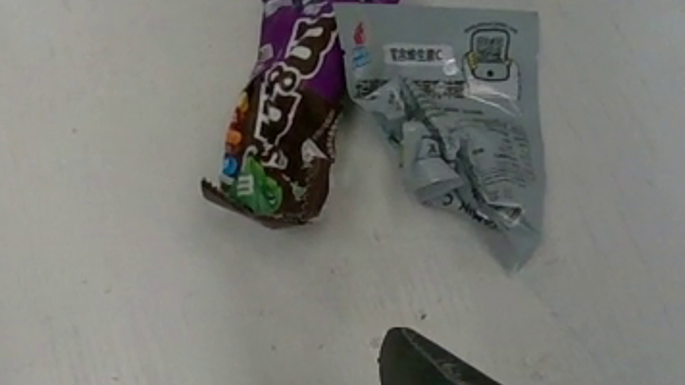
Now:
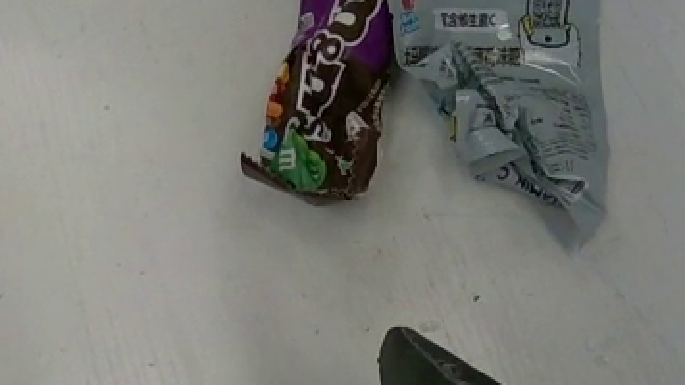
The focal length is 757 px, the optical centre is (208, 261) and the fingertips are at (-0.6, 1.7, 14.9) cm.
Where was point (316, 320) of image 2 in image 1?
[273, 337]
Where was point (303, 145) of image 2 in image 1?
[260, 171]
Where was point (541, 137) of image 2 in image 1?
[482, 166]
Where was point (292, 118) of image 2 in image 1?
[250, 146]
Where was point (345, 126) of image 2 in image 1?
[300, 153]
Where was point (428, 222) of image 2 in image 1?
[378, 244]
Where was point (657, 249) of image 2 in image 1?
[588, 271]
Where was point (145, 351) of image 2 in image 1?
[109, 366]
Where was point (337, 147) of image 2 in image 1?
[293, 173]
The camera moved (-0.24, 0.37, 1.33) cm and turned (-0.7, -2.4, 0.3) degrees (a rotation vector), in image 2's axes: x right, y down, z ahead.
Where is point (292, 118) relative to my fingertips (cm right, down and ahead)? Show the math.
In image 1: (250, 146)
Lens distortion: small
Without the rotation = (250, 146) rotated by (0.7, 2.4, -0.3) degrees = (281, 136)
Parallax in y = 136 − 118 = 18 px
Pixels from centre = 136 − 261 = -125 px
Depth = (focal length × move down − pixels from centre × move ahead) ÷ parallax = (757 × 0.37 − (-125) × 1.33) ÷ 18 = (280.09 − (-166.25)) ÷ 18 = 446.34 ÷ 18 = 24.8 cm
Right of the camera = (x − centre x) × depth ÷ focal length = (292 − 208) × 24.8 ÷ 757 = 2.8 cm
Down from the camera = (y − centre y) × depth ÷ focal length = (118 − 261) × 24.8 ÷ 757 = -4.7 cm
Offset = (right, down, depth) − fingertips = (2.8, -4.7, 24.8) − (-0.6, 1.7, 14.9) = (3.4, -6.4, 9.9) cm
Would the fingertips close on that exact spot? no
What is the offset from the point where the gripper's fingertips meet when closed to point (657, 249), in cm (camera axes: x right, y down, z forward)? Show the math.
In image 1: (588, 271)
Lens distortion: small, but there's too little parallax to triangulate reliably
Depth by eye ≈ 25.1 cm
Right of the camera ≈ 15.1 cm
Down from the camera ≈ -0.4 cm
Offset = (right, down, depth) − fingertips = (15.1, -0.4, 25.1) − (-0.6, 1.7, 14.9) = (15.7, -2.1, 10.2) cm
Would the fingertips close on that exact spot? no
